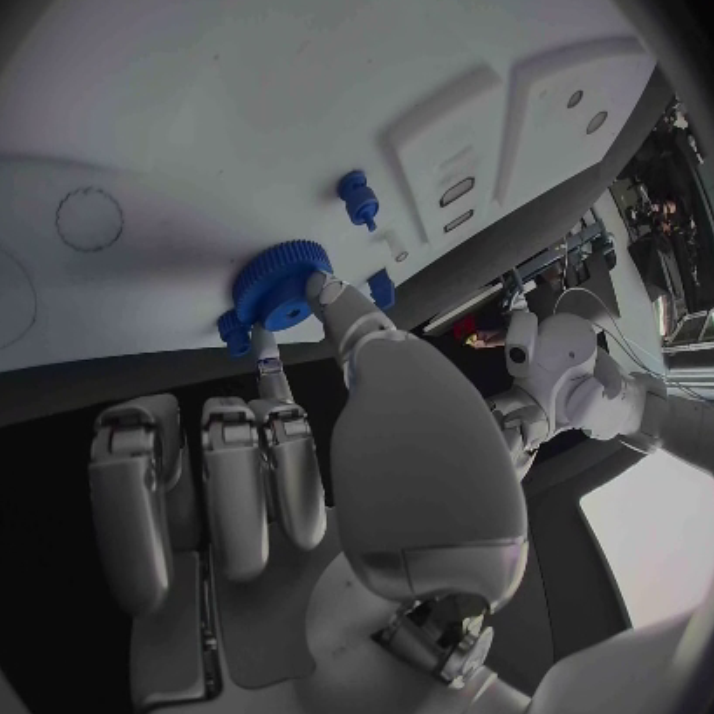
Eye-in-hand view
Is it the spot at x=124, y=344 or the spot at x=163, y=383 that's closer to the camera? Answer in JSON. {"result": "spot at x=124, y=344"}
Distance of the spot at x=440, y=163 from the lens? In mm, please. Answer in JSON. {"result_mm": 95}
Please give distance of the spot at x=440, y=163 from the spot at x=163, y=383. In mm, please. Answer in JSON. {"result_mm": 257}
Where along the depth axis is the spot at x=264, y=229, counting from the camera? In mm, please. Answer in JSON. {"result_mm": 93}
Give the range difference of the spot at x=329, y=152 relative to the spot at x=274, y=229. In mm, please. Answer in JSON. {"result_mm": -21}
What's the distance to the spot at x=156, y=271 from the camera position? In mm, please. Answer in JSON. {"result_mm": 73}
